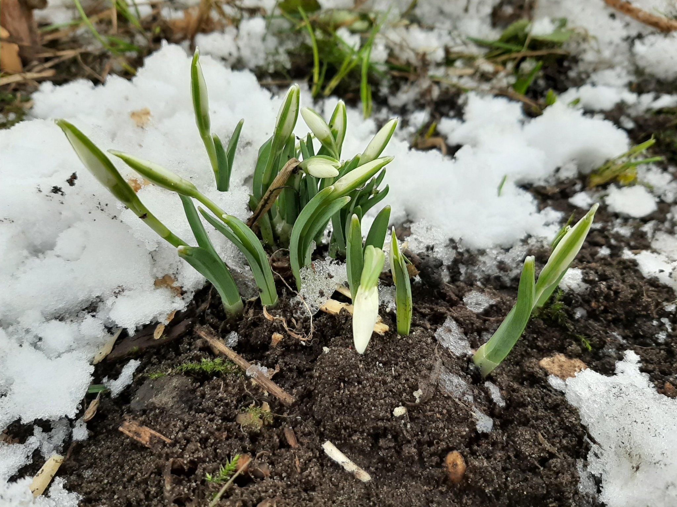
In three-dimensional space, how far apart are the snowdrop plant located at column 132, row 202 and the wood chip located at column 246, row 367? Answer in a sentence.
As the crow flies, the snowdrop plant located at column 132, row 202 to the wood chip located at column 246, row 367 is 3 in.
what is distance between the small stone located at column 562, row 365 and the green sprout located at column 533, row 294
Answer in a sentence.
Taking depth into account, the small stone located at column 562, row 365 and the green sprout located at column 533, row 294 are 2 in apart.
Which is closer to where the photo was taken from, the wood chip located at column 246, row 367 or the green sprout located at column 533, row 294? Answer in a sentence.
In this photo, of the wood chip located at column 246, row 367 and the green sprout located at column 533, row 294, the one closer to the camera is the green sprout.
